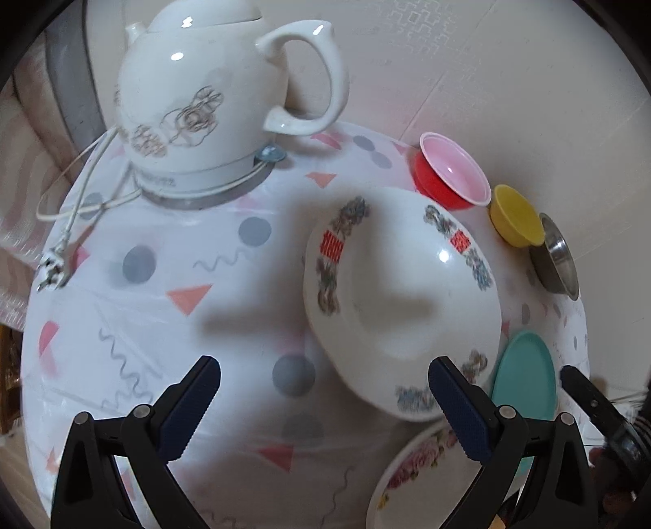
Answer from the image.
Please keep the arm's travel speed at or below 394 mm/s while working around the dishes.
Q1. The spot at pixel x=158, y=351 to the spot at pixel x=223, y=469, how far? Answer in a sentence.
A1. The vector from the spot at pixel x=158, y=351 to the spot at pixel x=223, y=469 has a length of 94 millimeters.

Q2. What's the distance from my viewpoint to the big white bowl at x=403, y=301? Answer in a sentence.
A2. Along the camera's viewing axis, the big white bowl at x=403, y=301 is 210 millimeters out.

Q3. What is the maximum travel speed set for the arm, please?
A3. 394 mm/s

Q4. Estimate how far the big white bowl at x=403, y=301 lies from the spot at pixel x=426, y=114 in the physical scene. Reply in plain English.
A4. Straight-line distance, the spot at pixel x=426, y=114 to the big white bowl at x=403, y=301: 263 millimeters.

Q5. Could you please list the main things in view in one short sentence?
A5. A white electric kettle with a cord, two patterned white dishes, a teal round item, and small red, pink, yellow and metal bowls sit on a covered table.

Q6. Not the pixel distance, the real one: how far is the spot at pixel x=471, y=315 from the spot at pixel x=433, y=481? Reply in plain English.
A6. Straight-line distance, the spot at pixel x=471, y=315 to the spot at pixel x=433, y=481: 165 millimeters.

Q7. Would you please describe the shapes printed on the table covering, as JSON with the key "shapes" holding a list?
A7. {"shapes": ["triangles", "dots", "squiggly lines"]}

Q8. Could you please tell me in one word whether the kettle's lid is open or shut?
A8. Shut

